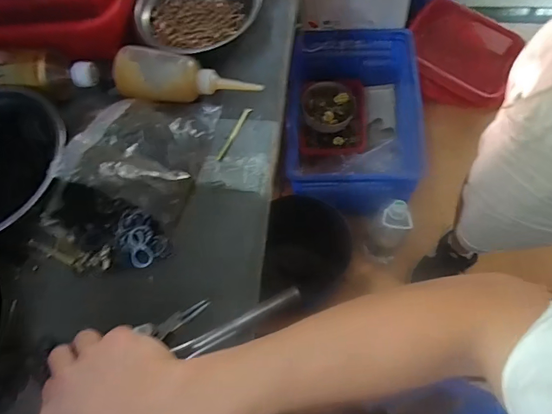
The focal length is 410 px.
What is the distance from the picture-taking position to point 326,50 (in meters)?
1.251

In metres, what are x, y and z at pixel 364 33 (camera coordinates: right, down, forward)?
(0.265, -0.518, 1.213)

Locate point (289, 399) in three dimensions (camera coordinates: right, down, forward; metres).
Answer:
(0.011, 0.146, 0.313)

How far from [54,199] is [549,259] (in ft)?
5.096

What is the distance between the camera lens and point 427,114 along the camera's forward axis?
4.416 ft

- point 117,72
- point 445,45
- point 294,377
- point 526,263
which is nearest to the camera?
point 294,377

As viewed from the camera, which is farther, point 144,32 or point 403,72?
point 403,72

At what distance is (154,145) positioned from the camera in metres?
0.494

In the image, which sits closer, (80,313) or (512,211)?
(80,313)

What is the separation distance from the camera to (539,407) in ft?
0.689

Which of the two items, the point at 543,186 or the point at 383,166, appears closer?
the point at 543,186

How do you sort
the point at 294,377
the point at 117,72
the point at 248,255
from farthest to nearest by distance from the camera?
the point at 117,72 → the point at 248,255 → the point at 294,377

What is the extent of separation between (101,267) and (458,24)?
1308 mm

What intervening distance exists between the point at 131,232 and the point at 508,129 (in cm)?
46.7

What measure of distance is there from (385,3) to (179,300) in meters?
1.048

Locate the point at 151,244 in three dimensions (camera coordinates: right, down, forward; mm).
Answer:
(-139, 42, 472)

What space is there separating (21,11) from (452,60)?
46.57 inches

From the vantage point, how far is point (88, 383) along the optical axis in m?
0.329

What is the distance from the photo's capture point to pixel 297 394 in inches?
12.37

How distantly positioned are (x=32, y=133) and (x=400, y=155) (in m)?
0.896

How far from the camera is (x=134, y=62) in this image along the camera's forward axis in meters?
0.507

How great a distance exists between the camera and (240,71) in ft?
1.761

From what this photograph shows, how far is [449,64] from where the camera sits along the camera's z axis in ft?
4.234
